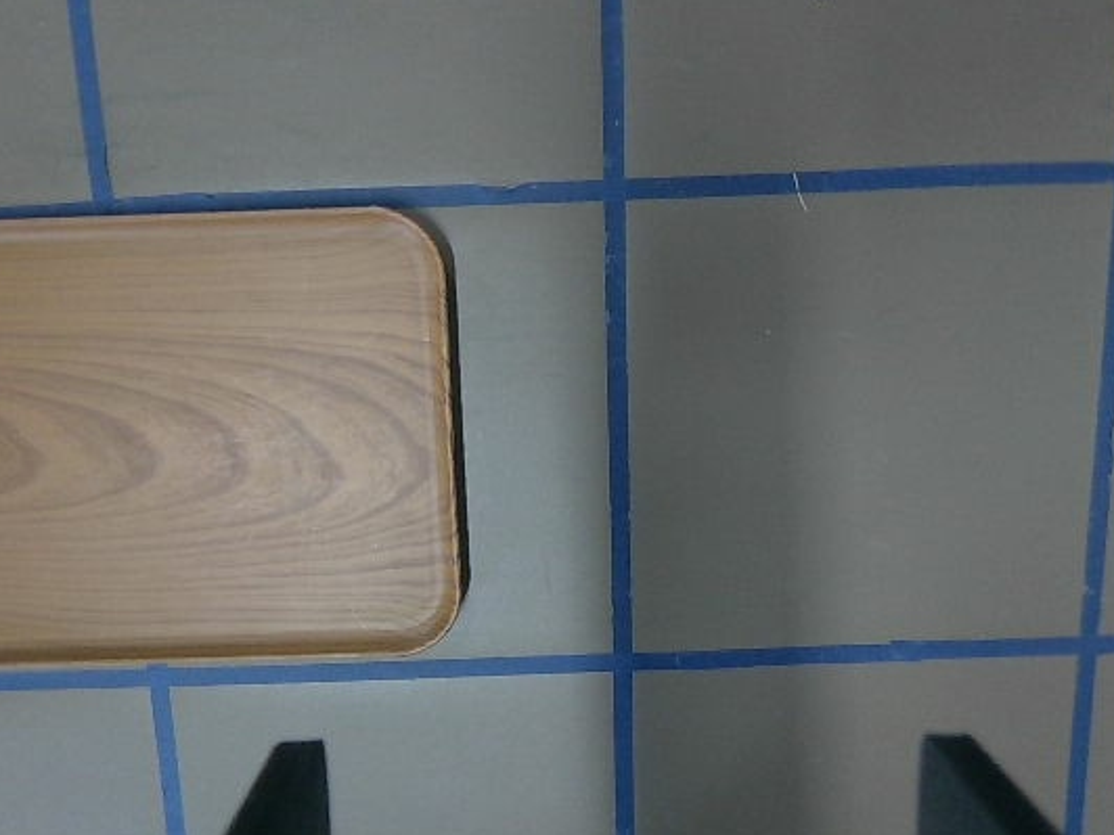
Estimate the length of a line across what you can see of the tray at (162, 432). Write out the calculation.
Actual span: about 22.4 cm
Edges: (153, 217), (165, 658)
Span in pixels = sqrt((165 - 153)^2 + (658 - 217)^2) = 441 px
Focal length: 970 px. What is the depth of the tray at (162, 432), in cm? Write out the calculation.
Depth = focal length * actual span / span in pixels = 970 * 22.4 / 441 = 49.3 cm
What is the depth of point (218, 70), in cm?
44.6
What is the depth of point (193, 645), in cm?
49.9
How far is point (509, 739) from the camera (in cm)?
51.0
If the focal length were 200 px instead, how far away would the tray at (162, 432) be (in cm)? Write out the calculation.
Depth = focal length * actual span / span in pixels = 200 * 22.4 / 441 = 10.2 cm
